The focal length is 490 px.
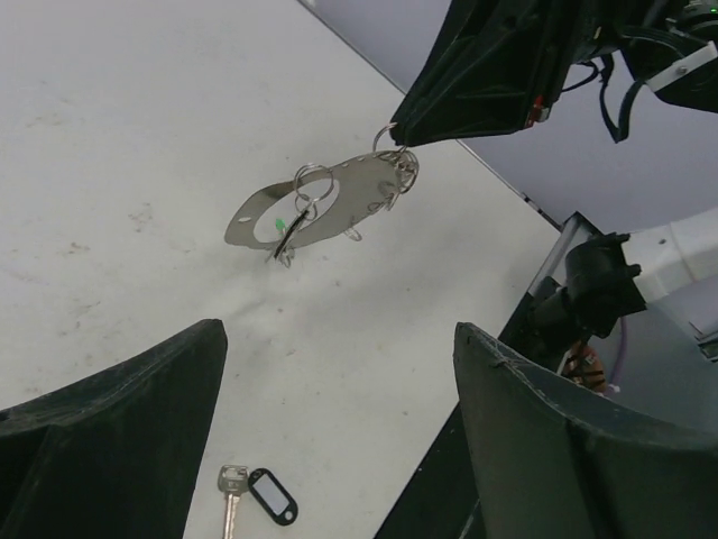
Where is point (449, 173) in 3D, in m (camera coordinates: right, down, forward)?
(0.138, -0.146, 0.745)

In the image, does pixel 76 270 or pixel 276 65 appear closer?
pixel 76 270

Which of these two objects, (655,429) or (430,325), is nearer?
(655,429)

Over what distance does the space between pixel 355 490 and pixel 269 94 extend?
0.508m

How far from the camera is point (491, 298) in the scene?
0.621m

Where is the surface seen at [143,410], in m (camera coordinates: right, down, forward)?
(-0.042, 0.027, 0.092)

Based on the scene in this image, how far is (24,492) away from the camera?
0.197 ft

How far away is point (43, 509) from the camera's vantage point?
6.4 cm

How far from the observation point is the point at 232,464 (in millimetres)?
374

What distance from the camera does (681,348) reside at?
75.9 centimetres

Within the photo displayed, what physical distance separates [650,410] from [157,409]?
707 mm

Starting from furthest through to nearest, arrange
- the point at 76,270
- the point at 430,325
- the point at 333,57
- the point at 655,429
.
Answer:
the point at 333,57 → the point at 430,325 → the point at 76,270 → the point at 655,429

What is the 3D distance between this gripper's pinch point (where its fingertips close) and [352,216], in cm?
17.3

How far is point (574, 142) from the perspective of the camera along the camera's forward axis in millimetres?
780

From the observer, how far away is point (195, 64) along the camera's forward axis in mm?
627

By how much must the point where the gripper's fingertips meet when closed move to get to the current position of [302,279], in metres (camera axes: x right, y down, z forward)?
(-0.052, -0.009, 0.357)

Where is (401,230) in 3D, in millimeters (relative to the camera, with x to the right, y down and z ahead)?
(53, -49, 619)

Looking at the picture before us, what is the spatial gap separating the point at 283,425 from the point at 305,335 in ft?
0.302

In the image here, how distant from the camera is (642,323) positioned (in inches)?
29.44

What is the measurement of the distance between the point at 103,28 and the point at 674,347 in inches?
36.20

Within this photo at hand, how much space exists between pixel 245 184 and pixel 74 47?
25.5 cm

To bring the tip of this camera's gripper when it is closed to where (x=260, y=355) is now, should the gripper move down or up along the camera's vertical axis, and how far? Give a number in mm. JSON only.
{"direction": "down", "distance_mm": 59}

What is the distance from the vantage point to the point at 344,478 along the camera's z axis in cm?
40.5

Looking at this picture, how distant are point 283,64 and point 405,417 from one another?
0.532m

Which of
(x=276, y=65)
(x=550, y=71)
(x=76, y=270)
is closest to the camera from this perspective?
(x=550, y=71)

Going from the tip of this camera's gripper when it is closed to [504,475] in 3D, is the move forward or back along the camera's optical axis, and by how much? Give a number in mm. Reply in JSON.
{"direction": "back", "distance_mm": 51}

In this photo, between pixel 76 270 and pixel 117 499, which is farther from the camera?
pixel 76 270
